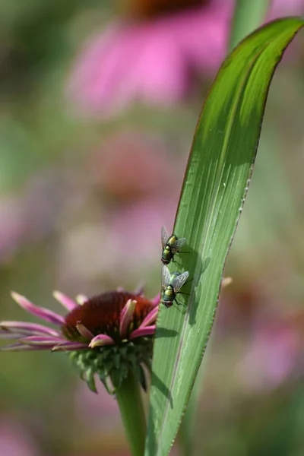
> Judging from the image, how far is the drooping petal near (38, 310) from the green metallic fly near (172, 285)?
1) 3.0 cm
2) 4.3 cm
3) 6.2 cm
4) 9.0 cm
2
